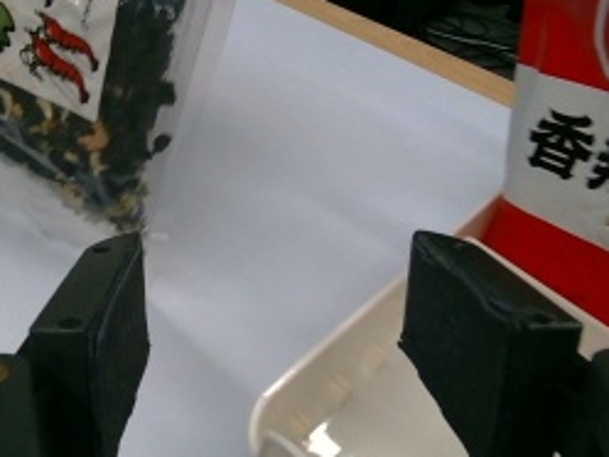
1. Is the spot at pixel 229,202 or the spot at pixel 320,409 the nearer one?
the spot at pixel 320,409
2. Estimate the camera's range to the spot at pixel 288,428.
0.218 m
3. If you stretched a string from the spot at pixel 362,94 straight to the spot at pixel 229,202, how long would it be?
0.163 m
4. Report the depth difference of the spot at pixel 362,94 with respect to the spot at pixel 308,325.
0.156 m
5. Which is the more distant of the spot at pixel 357,244 and the spot at pixel 244,45?
the spot at pixel 244,45
